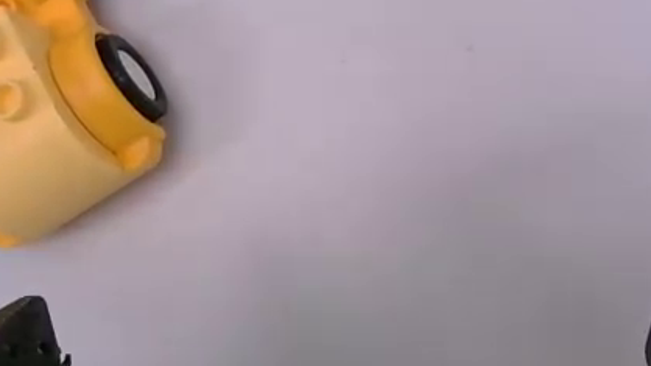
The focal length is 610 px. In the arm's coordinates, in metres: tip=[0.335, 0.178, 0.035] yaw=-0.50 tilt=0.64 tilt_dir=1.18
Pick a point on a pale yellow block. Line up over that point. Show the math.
Pale yellow block: pixel (13, 130)
Spot straight below the gripper: (376, 283)
Offset right in the image ~ -0.082 m
Offset up in the image ~ 0.038 m
Image right, in the arm's axes = (cos(yaw), sin(yaw)) = (cos(-0.50), sin(-0.50)) = (0.878, -0.479)
Image up, in the arm's axes = (-sin(yaw), cos(yaw)) = (0.479, 0.878)
Move = offset right * image right + offset up * image up = -0.082 * (0.878, -0.479) + 0.038 * (0.479, 0.878) = (-0.054, 0.073) m
New position = tip + move = (0.335, 0.178) + (-0.054, 0.073) = (0.281, 0.251) m
Length of the move = sqrt((-0.054)**2 + 0.073**2) = 0.091 m
Lined up before the move (within 0.02 m)? 0.091 >= 0.02, so no
